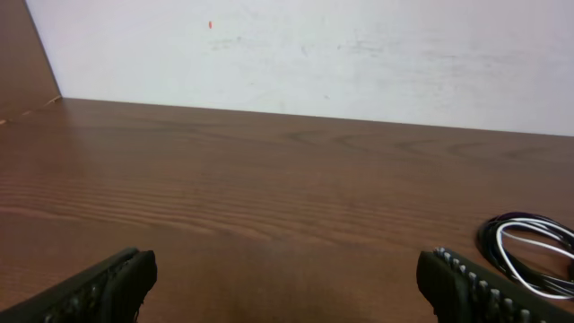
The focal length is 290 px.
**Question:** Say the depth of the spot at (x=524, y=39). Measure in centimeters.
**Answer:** 51.5

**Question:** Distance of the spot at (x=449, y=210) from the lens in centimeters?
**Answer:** 38.1

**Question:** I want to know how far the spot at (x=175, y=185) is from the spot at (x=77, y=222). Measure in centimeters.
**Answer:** 11.5

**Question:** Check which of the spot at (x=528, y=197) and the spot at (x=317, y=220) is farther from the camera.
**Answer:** spot at (x=528, y=197)

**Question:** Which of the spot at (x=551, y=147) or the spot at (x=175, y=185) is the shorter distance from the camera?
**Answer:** spot at (x=175, y=185)

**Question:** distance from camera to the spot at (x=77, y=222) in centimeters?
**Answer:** 33.0

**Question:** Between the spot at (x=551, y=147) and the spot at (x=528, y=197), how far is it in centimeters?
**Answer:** 22.4

